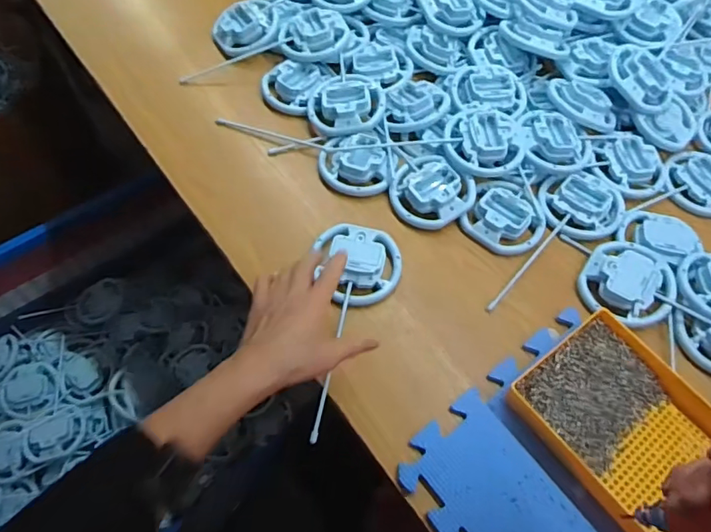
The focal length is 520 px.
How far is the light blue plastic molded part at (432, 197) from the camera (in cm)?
64.8
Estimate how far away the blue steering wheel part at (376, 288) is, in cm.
56.7
